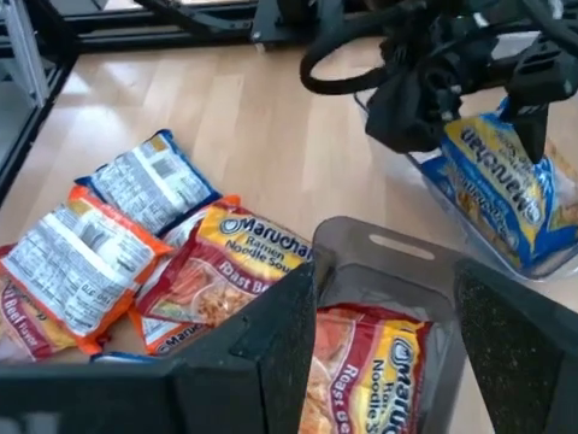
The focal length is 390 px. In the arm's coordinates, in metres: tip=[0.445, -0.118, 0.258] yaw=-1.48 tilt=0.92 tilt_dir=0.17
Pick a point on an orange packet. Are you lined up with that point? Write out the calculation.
Orange packet: at (82, 261)
Where the gripper would land if lowered straight down: (391, 385)
Error right in the picture ≈ -0.273 m
Error up in the picture ≈ 0.107 m
Picture right, in the arm's axes = (cos(yaw), sin(yaw)) = (cos(-1.48), sin(-1.48)) = (0.091, -0.996)
Picture up, in the arm's axes = (-sin(yaw), cos(yaw)) = (0.996, 0.091)
Move = error right * picture right + error up * picture up = -0.273 * (0.091, -0.996) + 0.107 * (0.996, 0.091) = (0.082, 0.282) m
Goal = tip + move = (0.445, -0.118) + (0.082, 0.282) = (0.527, 0.164) m
Length of the move = sqrt(0.082^2 + 0.282^2) = 0.294 m
Lined up (within 0.02 m)? 0.294 >= 0.02, so no
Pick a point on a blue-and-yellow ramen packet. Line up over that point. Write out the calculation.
Blue-and-yellow ramen packet: at (529, 206)
Where the gripper would land if lowered straight down: (391, 385)
Error right in the picture ≈ 0.124 m
Error up in the picture ≈ 0.138 m
Picture right, in the arm's axes = (cos(yaw), sin(yaw)) = (cos(-1.48), sin(-1.48)) = (0.091, -0.996)
Picture up, in the arm's axes = (-sin(yaw), cos(yaw)) = (0.996, 0.091)
Move = error right * picture right + error up * picture up = 0.124 * (0.091, -0.996) + 0.138 * (0.996, 0.091) = (0.149, -0.111) m
Goal = tip + move = (0.445, -0.118) + (0.149, -0.111) = (0.594, -0.229) m
Length of the move = sqrt(0.149^2 + (-0.111)^2) = 0.186 m
Already lined up (within 0.02 m)? 0.186 >= 0.02, so no
